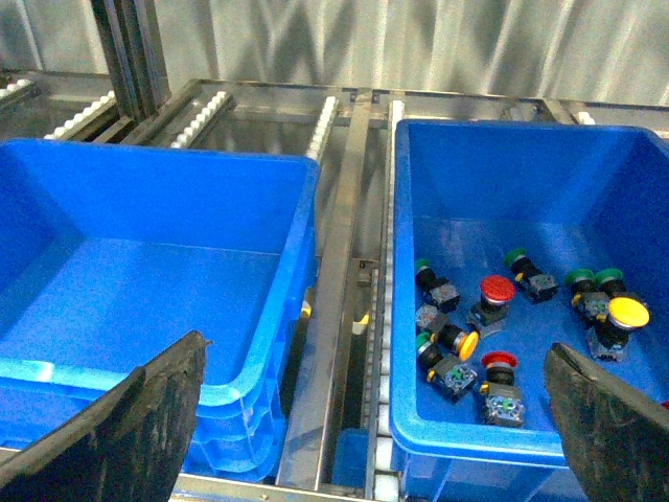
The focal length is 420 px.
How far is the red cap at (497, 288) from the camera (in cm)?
52.2
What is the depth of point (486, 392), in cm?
44.4
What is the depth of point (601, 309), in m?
0.512
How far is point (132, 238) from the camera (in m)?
0.653
